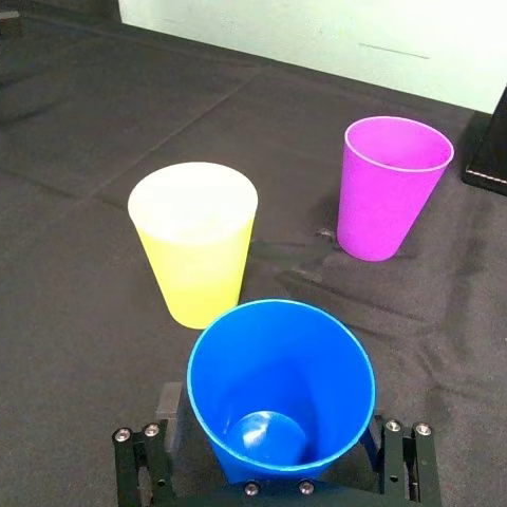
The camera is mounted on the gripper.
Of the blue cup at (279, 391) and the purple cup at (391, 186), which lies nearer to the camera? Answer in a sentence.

The closer one is the blue cup.

